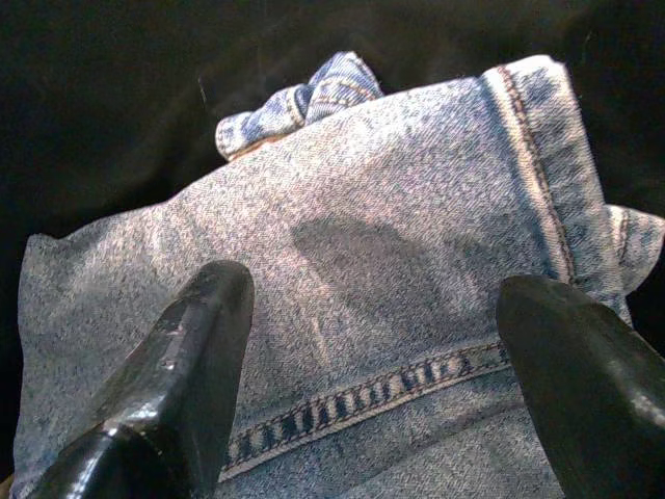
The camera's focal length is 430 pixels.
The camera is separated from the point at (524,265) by 10.3cm.
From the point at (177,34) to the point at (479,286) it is 11.0cm.
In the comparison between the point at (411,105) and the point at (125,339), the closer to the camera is the point at (411,105).
